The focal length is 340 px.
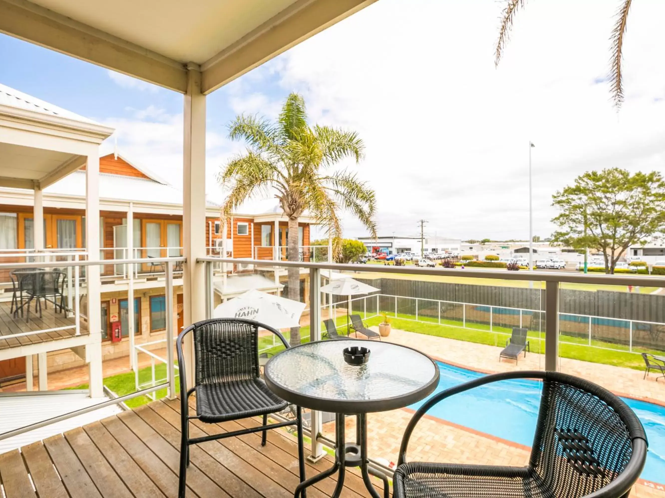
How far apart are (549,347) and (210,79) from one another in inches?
130

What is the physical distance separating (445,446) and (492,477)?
1130 millimetres

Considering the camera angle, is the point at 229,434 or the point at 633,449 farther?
the point at 229,434

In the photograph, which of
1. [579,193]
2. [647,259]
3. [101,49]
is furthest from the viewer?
[579,193]

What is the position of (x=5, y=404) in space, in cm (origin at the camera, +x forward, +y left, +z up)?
(334, 309, -147)

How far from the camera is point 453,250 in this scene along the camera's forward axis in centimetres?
1590

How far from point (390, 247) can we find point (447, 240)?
16.4ft

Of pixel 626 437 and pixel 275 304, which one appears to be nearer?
pixel 626 437

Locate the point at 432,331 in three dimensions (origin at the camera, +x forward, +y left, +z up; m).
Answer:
(2.21, -0.65, -0.53)

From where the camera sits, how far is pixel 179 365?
1966mm

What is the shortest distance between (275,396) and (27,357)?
7217 mm

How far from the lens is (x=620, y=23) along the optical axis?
3.88 meters

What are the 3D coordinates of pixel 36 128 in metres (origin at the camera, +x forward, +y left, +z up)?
(4.96, 4.16, 1.70)

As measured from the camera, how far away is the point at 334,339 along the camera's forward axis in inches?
83.7

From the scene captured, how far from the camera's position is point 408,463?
1225mm

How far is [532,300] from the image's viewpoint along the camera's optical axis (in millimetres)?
1524

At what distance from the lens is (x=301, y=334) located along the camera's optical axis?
2766mm

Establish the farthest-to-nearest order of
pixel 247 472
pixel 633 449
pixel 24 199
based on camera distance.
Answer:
pixel 24 199 > pixel 247 472 > pixel 633 449

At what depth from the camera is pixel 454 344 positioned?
211cm

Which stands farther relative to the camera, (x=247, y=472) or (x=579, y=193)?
(x=579, y=193)

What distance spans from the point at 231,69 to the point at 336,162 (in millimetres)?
6602

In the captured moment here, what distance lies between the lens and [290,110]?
10.1 metres

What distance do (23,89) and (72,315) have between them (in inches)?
710
